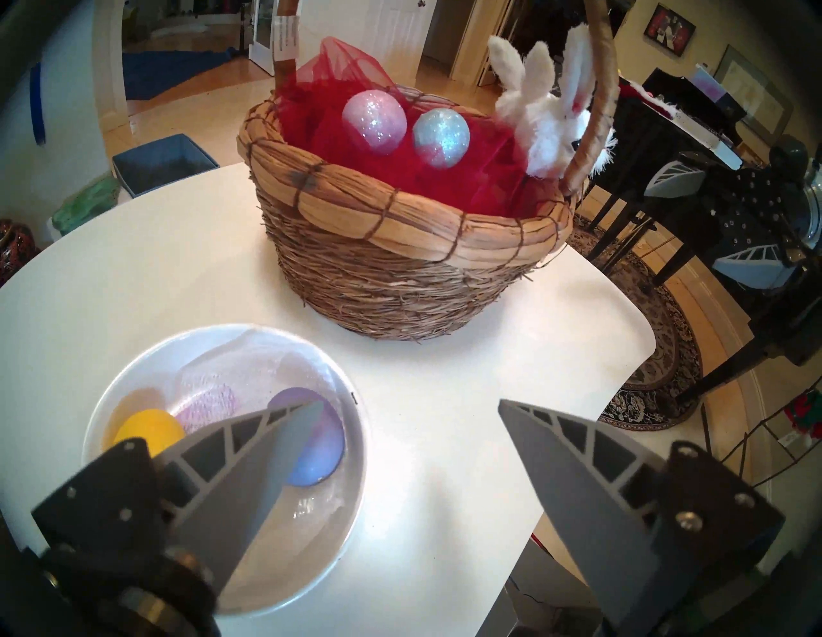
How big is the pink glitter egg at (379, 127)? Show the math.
Physical size ≈ 3.9 cm
Opposite edges: (360, 92), (392, 151)
Apparent size = √((392 - 360)² + (151 - 92)²) = 67 px
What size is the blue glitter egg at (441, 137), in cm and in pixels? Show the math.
Physical size ≈ 3.9 cm
Opposite edges: (439, 108), (444, 168)
Apparent size = √((444 - 439)² + (168 - 108)²) = 60 px
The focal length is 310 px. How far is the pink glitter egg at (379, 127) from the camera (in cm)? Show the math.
Depth = focal length · physical size / apparent size = 310 · 3.9 / 67 = 18.0 cm
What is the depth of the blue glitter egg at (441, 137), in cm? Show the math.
Depth = focal length · physical size / apparent size = 310 · 3.9 / 60 = 20.1 cm
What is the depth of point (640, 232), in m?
1.437
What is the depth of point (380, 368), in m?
0.234
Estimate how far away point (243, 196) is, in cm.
30.9
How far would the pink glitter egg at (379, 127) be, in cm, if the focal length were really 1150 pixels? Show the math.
Depth = focal length · physical size / apparent size = 1150 · 3.9 / 67 = 66.9 cm
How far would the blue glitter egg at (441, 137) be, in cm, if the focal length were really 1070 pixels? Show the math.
Depth = focal length · physical size / apparent size = 1070 · 3.9 / 60 = 69.5 cm
